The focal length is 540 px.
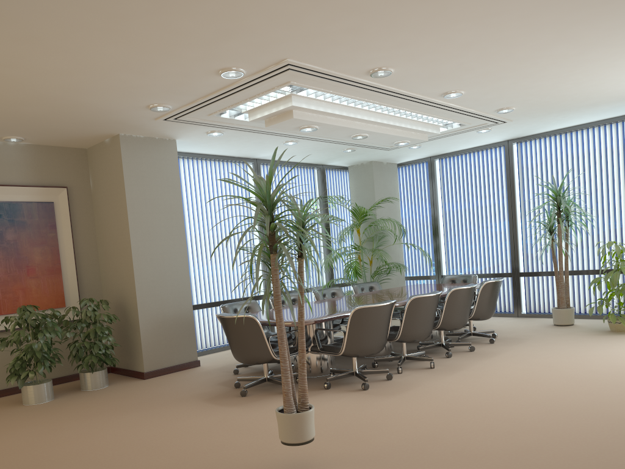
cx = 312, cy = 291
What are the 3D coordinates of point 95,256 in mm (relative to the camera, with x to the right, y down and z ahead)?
(-2929, -472, 7266)

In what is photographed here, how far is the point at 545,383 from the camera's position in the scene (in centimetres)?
505

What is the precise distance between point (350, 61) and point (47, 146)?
427 centimetres

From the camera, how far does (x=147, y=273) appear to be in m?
6.79

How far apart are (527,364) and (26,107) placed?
5.79 m

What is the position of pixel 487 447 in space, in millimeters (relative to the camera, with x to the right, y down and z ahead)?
(1182, 1047, 3624)

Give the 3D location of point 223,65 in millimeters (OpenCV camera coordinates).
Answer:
(-753, -1917, 4565)

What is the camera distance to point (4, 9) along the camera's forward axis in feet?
10.9

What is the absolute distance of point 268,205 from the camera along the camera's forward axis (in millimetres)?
3218

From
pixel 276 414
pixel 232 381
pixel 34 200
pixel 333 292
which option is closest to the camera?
pixel 276 414

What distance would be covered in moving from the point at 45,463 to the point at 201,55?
3371 millimetres

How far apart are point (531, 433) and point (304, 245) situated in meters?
2.10

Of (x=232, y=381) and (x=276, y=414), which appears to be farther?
(x=232, y=381)

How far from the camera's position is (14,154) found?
6.56 metres

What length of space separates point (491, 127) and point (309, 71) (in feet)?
13.8

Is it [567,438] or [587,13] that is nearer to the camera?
[567,438]

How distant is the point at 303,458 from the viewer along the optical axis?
12.1 ft

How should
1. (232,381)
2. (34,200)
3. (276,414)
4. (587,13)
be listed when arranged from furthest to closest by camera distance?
(34,200), (232,381), (587,13), (276,414)

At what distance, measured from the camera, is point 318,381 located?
5867mm

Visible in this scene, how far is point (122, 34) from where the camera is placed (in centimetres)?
380

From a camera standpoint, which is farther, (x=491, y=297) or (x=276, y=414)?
(x=491, y=297)

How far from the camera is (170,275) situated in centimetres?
703

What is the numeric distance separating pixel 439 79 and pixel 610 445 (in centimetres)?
375
